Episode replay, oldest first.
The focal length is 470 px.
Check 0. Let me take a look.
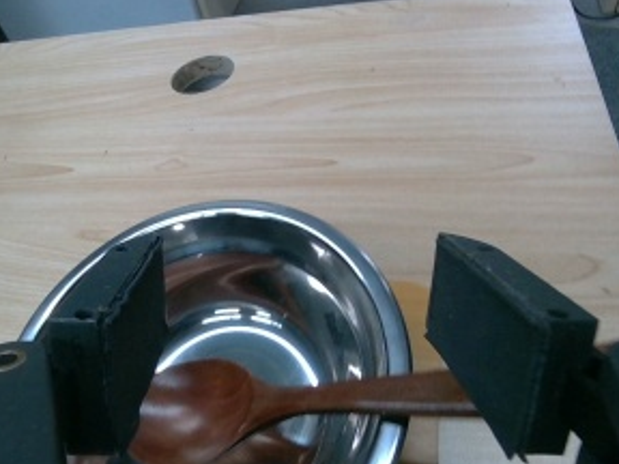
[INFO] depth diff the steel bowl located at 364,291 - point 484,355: 7 centimeters
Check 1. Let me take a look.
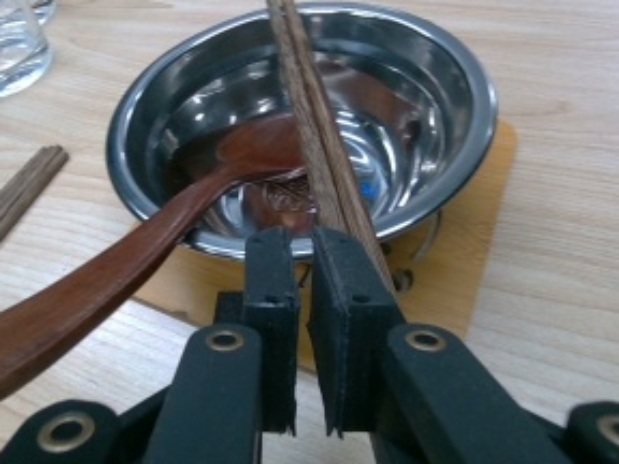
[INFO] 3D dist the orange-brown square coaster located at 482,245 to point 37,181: 21 centimeters
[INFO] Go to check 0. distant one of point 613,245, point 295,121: point 295,121
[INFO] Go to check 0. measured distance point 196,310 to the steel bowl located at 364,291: 8 centimeters
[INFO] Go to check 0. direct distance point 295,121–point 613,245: 18 centimeters
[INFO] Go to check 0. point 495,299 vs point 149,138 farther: point 149,138
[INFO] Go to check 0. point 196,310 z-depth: 19 centimeters
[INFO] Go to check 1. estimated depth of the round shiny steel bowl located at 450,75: 18 centimeters
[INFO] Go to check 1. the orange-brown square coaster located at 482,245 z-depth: 18 centimeters
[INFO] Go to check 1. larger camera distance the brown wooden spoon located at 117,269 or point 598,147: point 598,147
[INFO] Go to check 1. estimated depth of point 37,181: 22 centimeters
